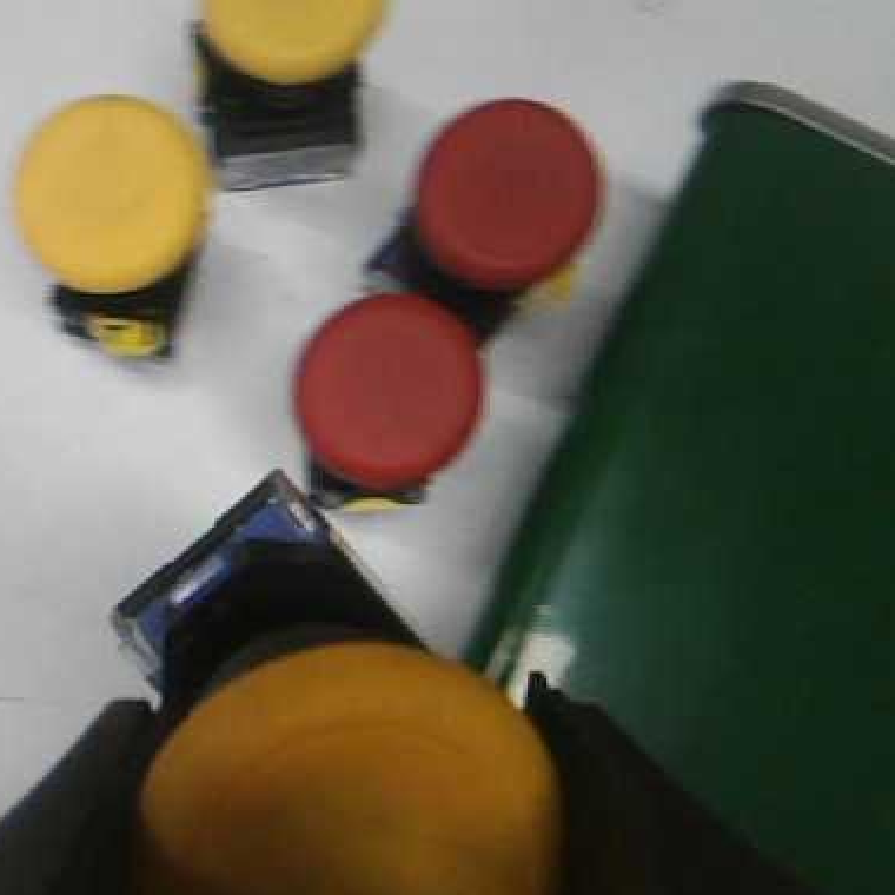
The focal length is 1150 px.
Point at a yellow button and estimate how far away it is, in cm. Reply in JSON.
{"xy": [111, 189], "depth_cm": 22.3}
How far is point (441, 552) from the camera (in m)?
0.297
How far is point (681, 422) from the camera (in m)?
0.232
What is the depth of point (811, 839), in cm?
22.9
